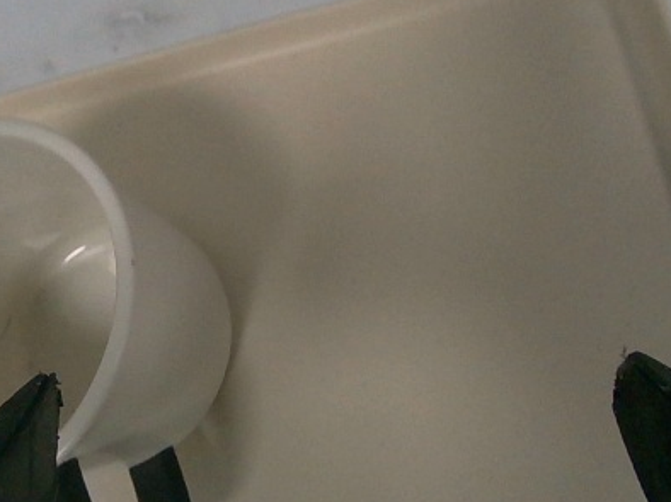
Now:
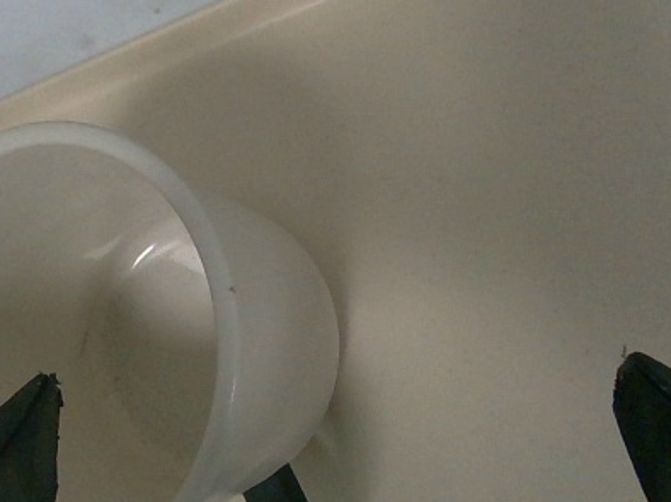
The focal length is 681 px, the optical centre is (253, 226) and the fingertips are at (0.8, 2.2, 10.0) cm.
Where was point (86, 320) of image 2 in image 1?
[13, 304]
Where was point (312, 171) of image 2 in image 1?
[230, 198]
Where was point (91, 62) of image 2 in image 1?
[49, 83]
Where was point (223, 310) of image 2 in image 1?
[122, 283]
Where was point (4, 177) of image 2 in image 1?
out of view
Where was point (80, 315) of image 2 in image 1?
[8, 301]
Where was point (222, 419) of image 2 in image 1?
[105, 380]
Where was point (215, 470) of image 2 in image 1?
[93, 424]
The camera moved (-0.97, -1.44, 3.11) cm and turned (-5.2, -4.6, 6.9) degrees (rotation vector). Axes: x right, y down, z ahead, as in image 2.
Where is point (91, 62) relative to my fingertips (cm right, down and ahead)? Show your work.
Same point in image 1: (49, 83)
Lens distortion: small
Without the rotation = (49, 83) rotated by (5.2, 4.6, -6.9) degrees = (84, 44)
Parallax in y = 44 − 62 = -18 px
Pixels from centre = 44 − 226 = -182 px
Depth = (focal length × move down − pixels from centre × move ahead) / parallax = (681 × (-1.44) − (-182) × 3.11) / (-18) = (-980.64 − (-566.02)) / (-18) = -414.62 / (-18) = 23.0 cm
Right of the camera = (x − centre x) × depth / focal length = (91 − 253) × 23.0 / 681 = -5.5 cm
Down from the camera = (y − centre y) × depth / focal length = (62 − 226) × 23.0 / 681 = -5.5 cm
From the fingertips = (right, down, depth) − fingertips = (-5.5, -5.5, 23.0) − (0.8, 2.2, 10.0) = (-6.3, -7.7, 13.0) cm
Between the fingers? no
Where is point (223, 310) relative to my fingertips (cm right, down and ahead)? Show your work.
Same point in image 1: (122, 283)
Lens distortion: small
Without the rotation = (122, 283) rotated by (5.2, 4.6, -6.9) degrees = (182, 233)
Parallax in y = 233 − 310 = -77 px
Pixels from centre = 233 − 226 = 7 px
Depth = (focal length × move down − pixels from centre × move ahead) / parallax = (681 × (-1.44) − 7 × 3.11) / (-77) = (-980.64 − 21.77) / (-77) = -1002.41 / (-77) = 13.0 cm
Right of the camera = (x − centre x) × depth / focal length = (223 − 253) × 13.0 / 681 = -0.6 cm
Down from the camera = (y − centre y) × depth / focal length = (310 − 226) × 13.0 / 681 = 1.6 cm
From the fingertips = (right, down, depth) − fingertips = (-0.6, 1.6, 13.0) − (0.8, 2.2, 10.0) = (-1.4, -0.6, 3.0) cm
Between the fingers? no
